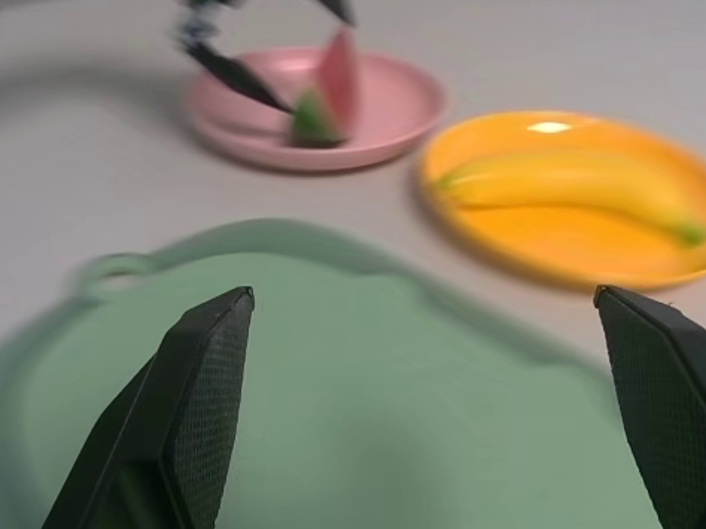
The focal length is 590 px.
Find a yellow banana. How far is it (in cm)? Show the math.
Pixel: (620, 184)
Opposite edges: (461, 166), (687, 205)
Size in the image = √((687 − 461)² + (205 − 166)²) = 229 px
True size ≈ 12.8 cm
Distance = focal length × true size / size in the image = 590 × 12.8 / 229 = 33.0 cm
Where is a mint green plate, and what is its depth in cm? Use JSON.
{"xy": [411, 425], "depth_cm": 22.5}
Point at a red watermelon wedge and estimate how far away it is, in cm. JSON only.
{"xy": [326, 109], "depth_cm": 38.3}
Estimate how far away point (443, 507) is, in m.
0.20
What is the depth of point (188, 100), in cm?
39.3
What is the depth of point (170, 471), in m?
0.08
